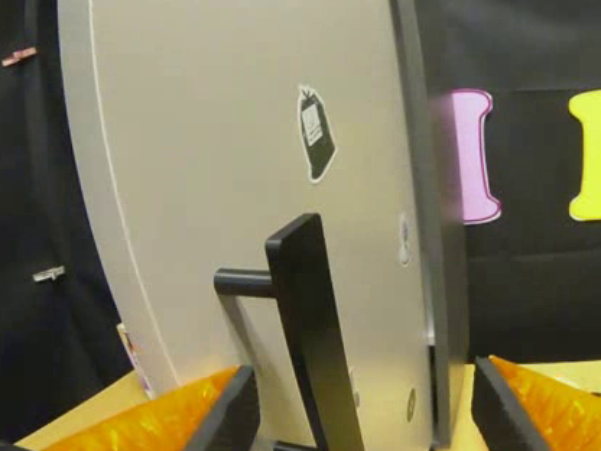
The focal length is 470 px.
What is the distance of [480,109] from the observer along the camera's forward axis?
2.690 feet

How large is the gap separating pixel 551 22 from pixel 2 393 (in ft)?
5.350

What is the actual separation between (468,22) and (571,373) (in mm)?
818

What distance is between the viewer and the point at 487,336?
977mm

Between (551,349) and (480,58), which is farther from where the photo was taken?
(551,349)

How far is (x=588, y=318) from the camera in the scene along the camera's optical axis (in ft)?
2.914

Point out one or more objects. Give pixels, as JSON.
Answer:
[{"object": "white shoe cabinet", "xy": [233, 114]}]

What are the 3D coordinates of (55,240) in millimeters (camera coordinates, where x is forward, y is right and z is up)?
(1211, -690, -65)

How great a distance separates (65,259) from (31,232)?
0.135 m

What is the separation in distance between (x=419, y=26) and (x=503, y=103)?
497mm

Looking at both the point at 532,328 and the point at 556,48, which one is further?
the point at 532,328

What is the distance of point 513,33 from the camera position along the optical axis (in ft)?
2.450

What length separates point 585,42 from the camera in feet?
2.303

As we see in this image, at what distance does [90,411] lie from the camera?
0.906 metres

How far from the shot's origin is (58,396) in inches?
46.07

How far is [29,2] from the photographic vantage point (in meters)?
1.085

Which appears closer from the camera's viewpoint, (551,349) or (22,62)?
(551,349)

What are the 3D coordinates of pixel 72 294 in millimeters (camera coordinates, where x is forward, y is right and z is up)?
(1244, -656, -238)
